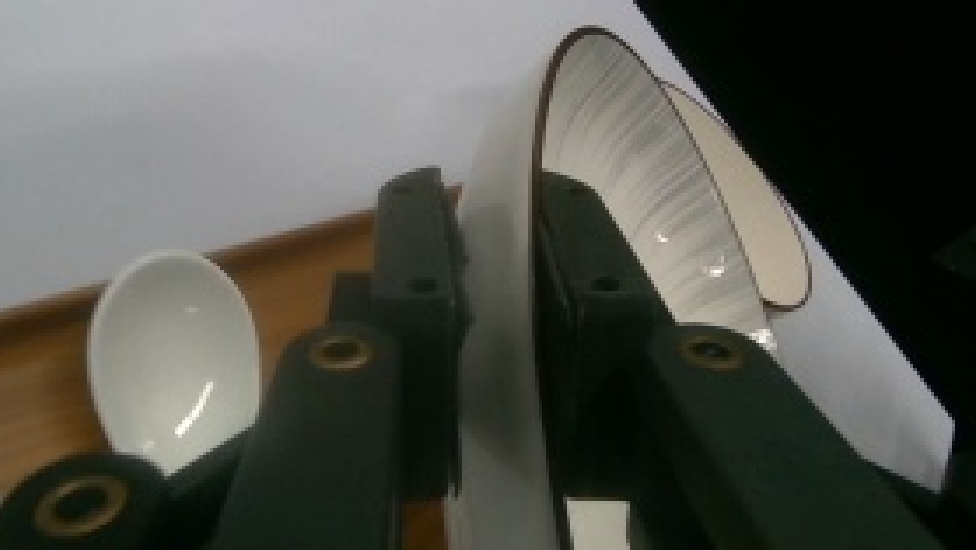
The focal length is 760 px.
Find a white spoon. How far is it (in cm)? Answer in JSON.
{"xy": [176, 341], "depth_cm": 18.3}
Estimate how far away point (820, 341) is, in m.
0.463
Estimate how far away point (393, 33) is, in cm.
35.6
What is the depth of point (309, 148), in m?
0.278
